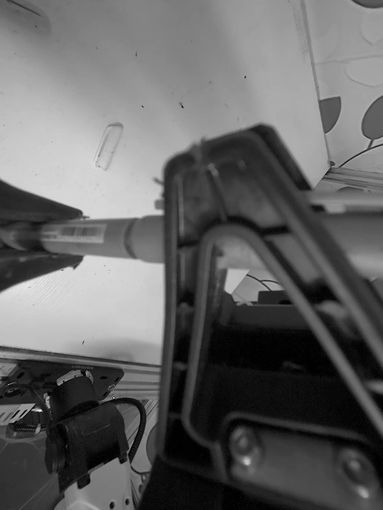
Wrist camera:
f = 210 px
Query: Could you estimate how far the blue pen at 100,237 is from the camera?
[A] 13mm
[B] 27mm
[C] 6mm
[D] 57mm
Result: D
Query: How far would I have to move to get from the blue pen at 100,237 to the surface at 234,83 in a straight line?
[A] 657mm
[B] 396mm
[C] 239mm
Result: B
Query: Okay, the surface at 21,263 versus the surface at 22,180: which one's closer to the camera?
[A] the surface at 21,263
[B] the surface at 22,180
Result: A
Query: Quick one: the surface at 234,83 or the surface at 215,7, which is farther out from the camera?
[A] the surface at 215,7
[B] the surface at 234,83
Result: B
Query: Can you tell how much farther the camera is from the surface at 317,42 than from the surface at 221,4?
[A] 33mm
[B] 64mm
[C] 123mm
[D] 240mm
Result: C
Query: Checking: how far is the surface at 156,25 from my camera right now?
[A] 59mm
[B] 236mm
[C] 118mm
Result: B
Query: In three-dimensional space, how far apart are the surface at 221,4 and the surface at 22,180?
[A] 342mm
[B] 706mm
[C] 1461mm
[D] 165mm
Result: A
